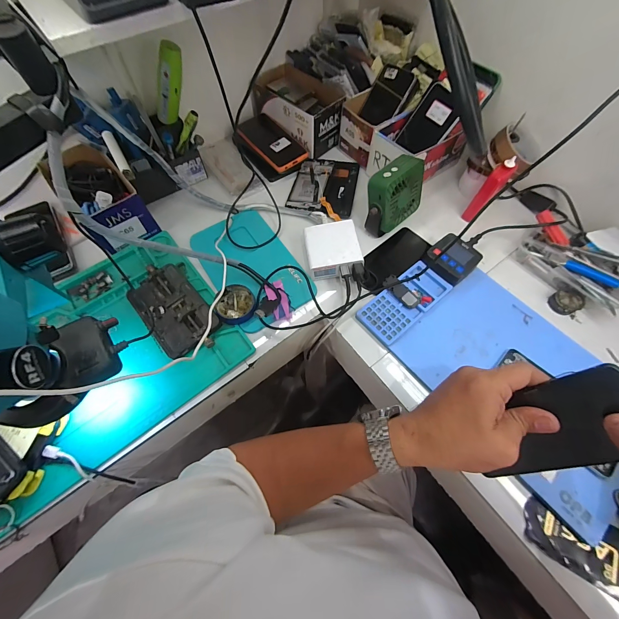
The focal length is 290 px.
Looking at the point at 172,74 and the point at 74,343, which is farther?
the point at 172,74

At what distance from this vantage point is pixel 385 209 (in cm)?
47.0

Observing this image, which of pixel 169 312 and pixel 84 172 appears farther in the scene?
pixel 84 172

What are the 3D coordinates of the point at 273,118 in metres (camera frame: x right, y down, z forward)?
(-0.078, -0.410, 0.623)

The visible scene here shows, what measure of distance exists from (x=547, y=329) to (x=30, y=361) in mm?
606

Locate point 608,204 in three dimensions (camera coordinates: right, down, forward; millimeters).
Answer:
(499, -175, 485)

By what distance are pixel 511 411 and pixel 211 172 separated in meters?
0.65

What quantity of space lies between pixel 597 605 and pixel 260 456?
1.279 ft

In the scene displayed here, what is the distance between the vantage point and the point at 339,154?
649 mm

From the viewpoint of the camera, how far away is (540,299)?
480mm

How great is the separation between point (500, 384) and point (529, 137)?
0.51 meters

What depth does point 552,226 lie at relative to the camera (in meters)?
0.49

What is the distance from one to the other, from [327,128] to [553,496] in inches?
27.29

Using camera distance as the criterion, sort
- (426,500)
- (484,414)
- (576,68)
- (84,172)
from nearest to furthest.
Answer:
(484,414)
(576,68)
(84,172)
(426,500)

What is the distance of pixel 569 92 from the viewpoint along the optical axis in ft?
1.49

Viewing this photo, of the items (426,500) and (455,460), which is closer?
(455,460)

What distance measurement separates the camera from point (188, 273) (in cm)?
49.0

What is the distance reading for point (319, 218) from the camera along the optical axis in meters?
0.53

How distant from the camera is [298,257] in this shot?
515 mm

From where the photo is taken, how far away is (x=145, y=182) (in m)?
0.54

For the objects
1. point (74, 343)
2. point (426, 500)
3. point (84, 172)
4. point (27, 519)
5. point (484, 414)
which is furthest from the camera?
point (426, 500)

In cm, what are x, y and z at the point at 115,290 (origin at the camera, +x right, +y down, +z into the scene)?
(-31.9, -3.1, 47.7)

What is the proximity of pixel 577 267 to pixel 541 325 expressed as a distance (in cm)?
11.9
